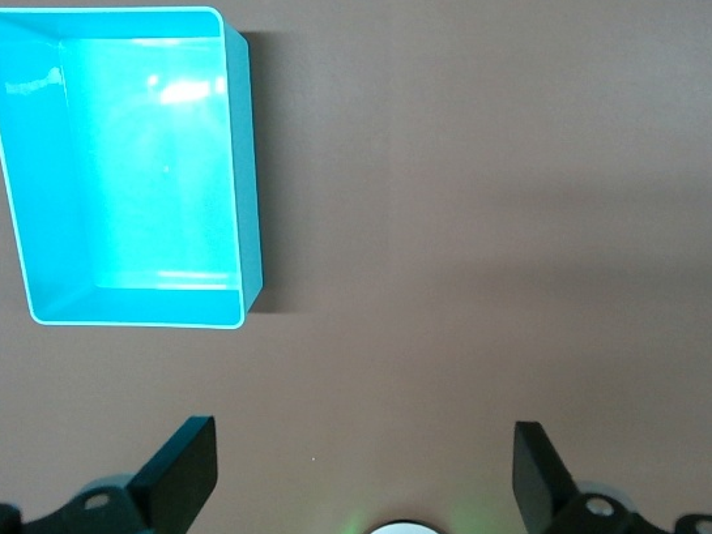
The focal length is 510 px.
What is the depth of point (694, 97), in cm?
56.2
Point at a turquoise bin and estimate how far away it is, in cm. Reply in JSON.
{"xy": [122, 103], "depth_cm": 58.9}
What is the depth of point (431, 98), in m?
0.57
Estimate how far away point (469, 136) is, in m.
0.58
